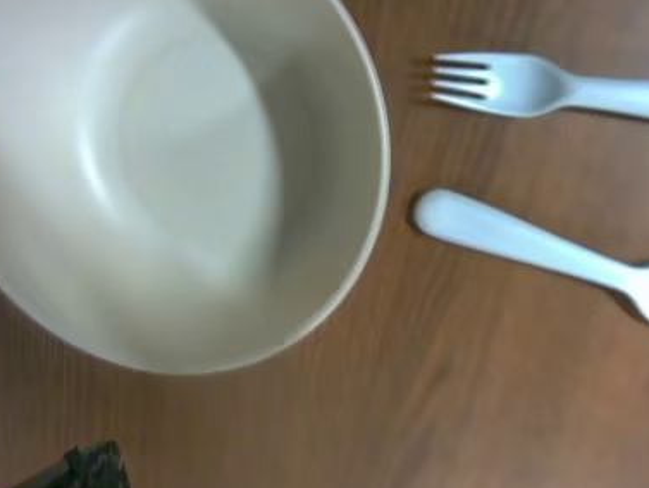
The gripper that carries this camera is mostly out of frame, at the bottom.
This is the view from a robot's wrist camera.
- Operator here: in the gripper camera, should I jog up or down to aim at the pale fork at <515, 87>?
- Up
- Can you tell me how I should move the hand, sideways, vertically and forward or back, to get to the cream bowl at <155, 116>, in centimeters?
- Left: 10.9 centimeters, up: 2.8 centimeters and forward: 19.0 centimeters
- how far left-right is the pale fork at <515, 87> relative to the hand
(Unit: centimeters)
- Right: 5.3 centimeters
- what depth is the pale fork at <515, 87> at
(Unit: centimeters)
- 23.9 centimeters
